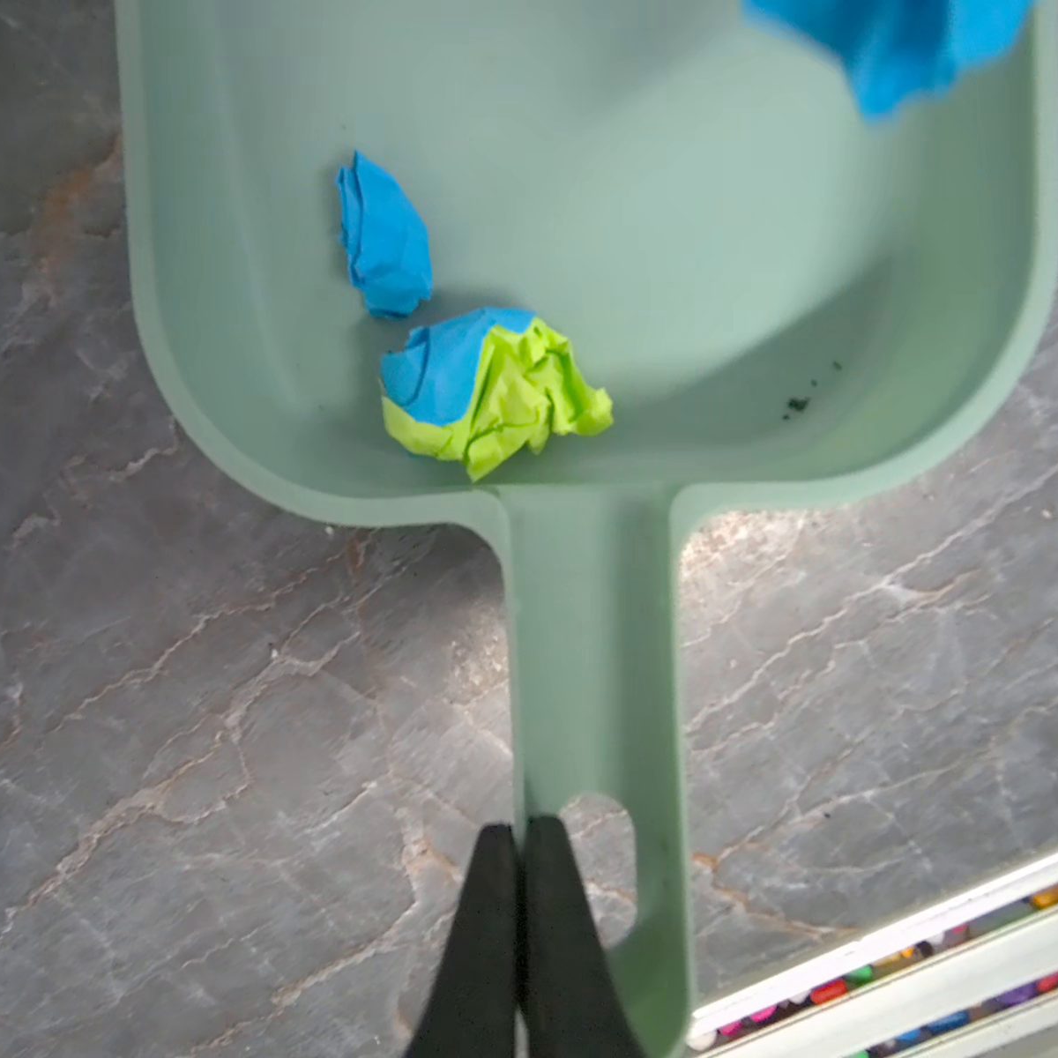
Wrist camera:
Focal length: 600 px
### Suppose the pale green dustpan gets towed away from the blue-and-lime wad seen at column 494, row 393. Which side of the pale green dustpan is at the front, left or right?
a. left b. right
b. right

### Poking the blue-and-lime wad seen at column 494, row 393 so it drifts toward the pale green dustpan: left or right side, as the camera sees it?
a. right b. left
b. left

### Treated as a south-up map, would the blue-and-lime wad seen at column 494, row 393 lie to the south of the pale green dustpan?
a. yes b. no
b. no

